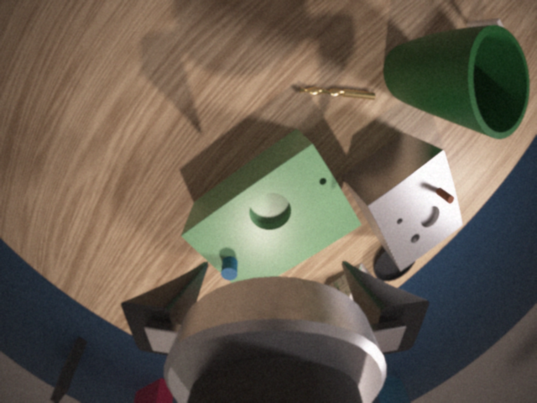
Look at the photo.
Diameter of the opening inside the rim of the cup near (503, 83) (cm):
7.2
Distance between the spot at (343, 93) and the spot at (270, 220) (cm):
14.0
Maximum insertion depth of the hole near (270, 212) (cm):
1.1
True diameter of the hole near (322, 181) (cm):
0.6
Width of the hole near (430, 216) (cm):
2.5
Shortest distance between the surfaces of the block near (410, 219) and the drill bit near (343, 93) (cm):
5.2
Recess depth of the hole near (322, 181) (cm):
0.6
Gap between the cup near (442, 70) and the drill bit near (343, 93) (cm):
1.8
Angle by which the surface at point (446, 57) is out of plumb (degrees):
1
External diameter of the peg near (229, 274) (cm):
1.4
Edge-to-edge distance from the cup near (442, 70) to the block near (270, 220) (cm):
10.0
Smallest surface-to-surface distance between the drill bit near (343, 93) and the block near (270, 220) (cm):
3.5
